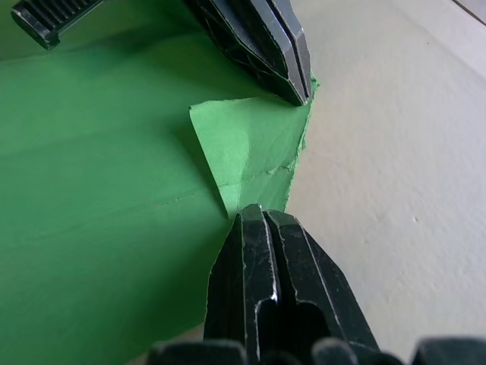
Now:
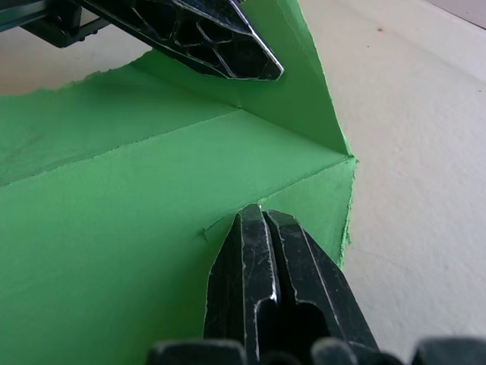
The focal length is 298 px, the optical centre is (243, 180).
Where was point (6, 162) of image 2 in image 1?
out of view
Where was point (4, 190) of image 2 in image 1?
out of view
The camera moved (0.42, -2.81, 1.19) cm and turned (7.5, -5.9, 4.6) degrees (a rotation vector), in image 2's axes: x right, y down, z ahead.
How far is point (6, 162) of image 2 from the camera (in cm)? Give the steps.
In image 1: out of view, so can't triangulate
Estimated depth ~ 10.6 cm
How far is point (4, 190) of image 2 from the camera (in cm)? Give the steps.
In image 1: out of view, so can't triangulate
Estimated depth ~ 10.1 cm
